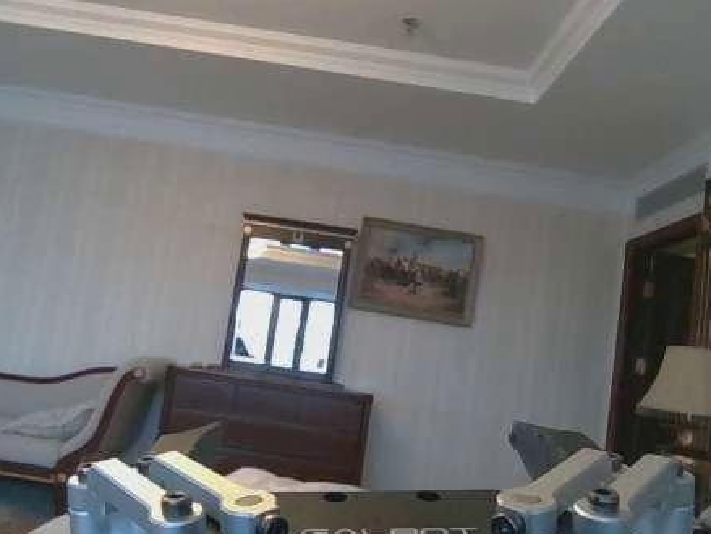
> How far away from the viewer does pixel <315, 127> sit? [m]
From the lens, pixel <315, 127> is about 4.19 metres away.
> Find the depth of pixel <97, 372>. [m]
The camera is separated from pixel <97, 372> by 3.97 metres.
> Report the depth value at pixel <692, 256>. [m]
The depth of pixel <692, 256> is 3.97 metres.
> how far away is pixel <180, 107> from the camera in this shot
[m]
Pixel <180, 107> has a depth from the camera of 4.19 metres.
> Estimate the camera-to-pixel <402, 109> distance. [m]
Along the camera's viewing axis, pixel <402, 109> is 3.76 metres out.
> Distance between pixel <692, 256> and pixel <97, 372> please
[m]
The real-world distance between pixel <692, 256> and pixel <97, 372> is approximately 3.78 metres.
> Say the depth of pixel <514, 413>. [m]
The estimated depth of pixel <514, 413> from the camera is 4.12 metres.
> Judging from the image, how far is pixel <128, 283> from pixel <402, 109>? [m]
The direct distance between pixel <128, 283> and pixel <402, 109> works out to 2.07 metres.
